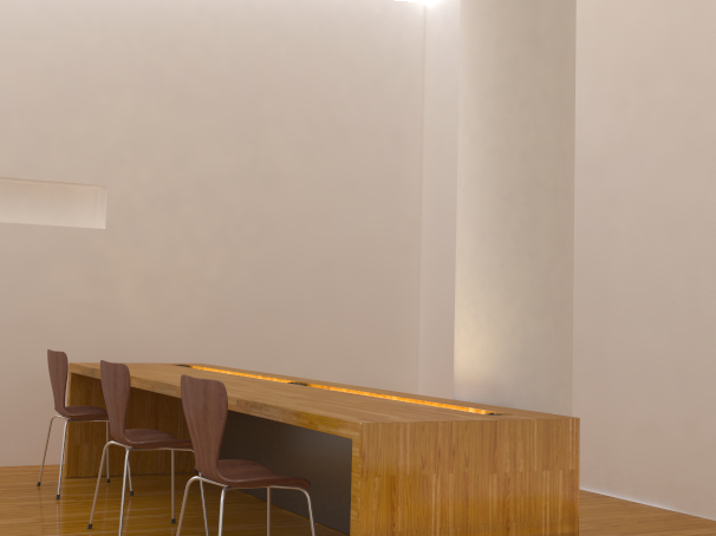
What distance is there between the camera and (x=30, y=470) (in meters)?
5.76

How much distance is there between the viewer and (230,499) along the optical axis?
5.06 m

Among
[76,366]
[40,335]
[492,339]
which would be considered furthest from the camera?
[40,335]

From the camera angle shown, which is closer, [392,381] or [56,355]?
[56,355]

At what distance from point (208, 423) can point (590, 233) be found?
10.5 ft

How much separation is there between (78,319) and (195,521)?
2010 mm

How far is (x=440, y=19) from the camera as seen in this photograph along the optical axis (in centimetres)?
721

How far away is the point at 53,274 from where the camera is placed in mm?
6038

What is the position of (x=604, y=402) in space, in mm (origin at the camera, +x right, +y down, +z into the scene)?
(1309, 712, 5659)

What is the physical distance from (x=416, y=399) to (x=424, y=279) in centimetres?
353

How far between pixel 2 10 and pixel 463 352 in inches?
146

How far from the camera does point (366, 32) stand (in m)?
7.13

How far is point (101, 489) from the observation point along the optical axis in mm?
5231

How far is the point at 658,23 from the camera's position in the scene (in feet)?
17.8

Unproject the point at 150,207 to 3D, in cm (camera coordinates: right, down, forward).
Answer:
(-127, -37, 634)

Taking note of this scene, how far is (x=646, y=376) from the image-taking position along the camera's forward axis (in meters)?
5.40

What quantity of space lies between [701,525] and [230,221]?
3.28m

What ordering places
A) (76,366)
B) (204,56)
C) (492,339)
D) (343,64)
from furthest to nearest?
(343,64) → (204,56) → (76,366) → (492,339)

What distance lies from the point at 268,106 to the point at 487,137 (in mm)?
3227

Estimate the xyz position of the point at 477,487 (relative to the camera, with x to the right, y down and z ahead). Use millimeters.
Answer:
(340, 623, 3014)

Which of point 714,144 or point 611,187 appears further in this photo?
point 611,187

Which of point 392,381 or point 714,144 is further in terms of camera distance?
point 392,381

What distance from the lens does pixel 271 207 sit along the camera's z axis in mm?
6738
